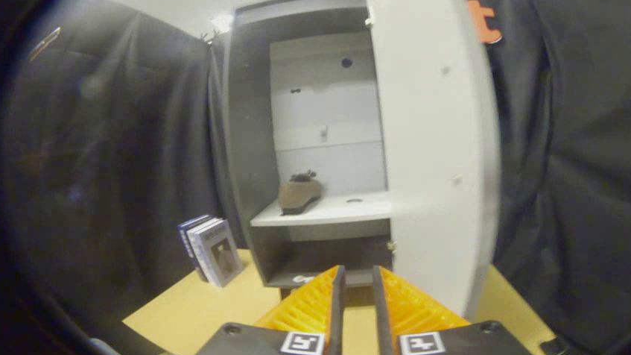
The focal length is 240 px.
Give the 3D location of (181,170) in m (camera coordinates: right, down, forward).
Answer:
(-0.592, -0.029, 0.952)

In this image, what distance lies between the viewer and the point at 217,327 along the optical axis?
523 millimetres

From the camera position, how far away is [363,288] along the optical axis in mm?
625

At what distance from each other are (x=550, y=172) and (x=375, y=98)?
0.766 m

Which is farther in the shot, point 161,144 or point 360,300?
point 161,144

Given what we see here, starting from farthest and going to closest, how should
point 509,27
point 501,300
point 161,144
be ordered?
point 161,144 > point 509,27 > point 501,300

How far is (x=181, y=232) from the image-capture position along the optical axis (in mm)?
703

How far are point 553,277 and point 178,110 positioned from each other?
1885 millimetres

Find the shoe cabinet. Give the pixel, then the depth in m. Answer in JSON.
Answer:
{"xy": [250, 139], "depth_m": 0.606}

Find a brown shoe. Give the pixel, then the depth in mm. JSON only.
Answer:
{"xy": [299, 192], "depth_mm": 549}

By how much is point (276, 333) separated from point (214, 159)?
1084 mm

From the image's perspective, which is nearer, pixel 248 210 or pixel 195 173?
pixel 248 210

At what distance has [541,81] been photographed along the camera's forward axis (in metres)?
0.529

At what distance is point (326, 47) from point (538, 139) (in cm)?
86.6

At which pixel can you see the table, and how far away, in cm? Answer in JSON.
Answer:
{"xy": [205, 318], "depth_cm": 56.2}

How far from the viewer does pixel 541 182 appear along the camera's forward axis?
659mm

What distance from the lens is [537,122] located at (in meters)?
0.594

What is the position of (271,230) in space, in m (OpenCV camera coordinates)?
(-0.127, 0.167, 0.665)

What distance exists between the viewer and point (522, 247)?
77.1 cm

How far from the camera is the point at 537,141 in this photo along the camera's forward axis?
613 millimetres
